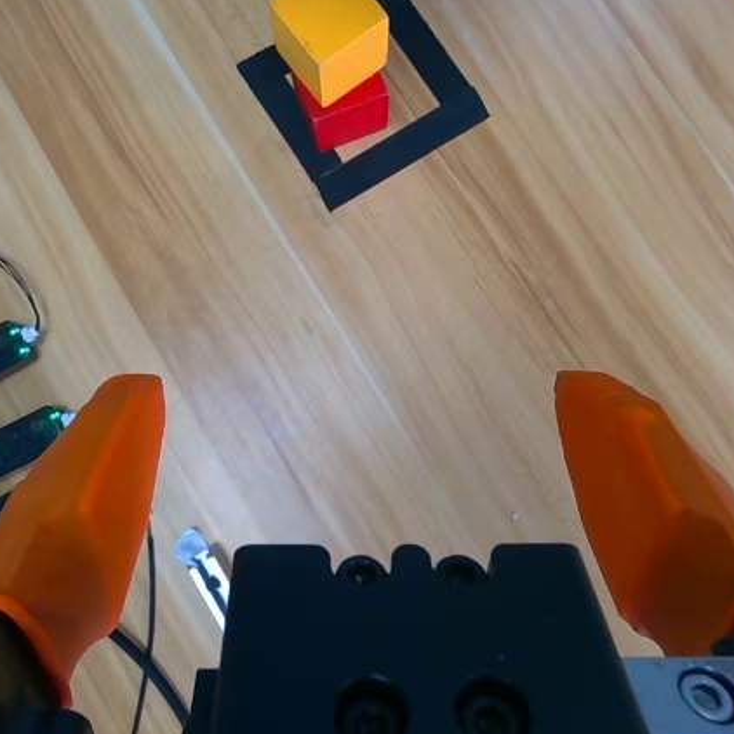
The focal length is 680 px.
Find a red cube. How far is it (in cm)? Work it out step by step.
Position in the image: (355, 117)
Opposite edges: (304, 115), (385, 86)
Span in pixels = √((385 - 304)² + (115 - 86)²) = 86 px
Physical span ≈ 4.2 cm
Depth = focal length × physical span / span in pixels = 680 × 4.2 / 86 = 33.2 cm
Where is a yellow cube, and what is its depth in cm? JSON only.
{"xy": [327, 21], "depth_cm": 29.7}
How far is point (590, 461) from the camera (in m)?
0.131
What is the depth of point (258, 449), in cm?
36.1
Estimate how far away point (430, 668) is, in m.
0.068
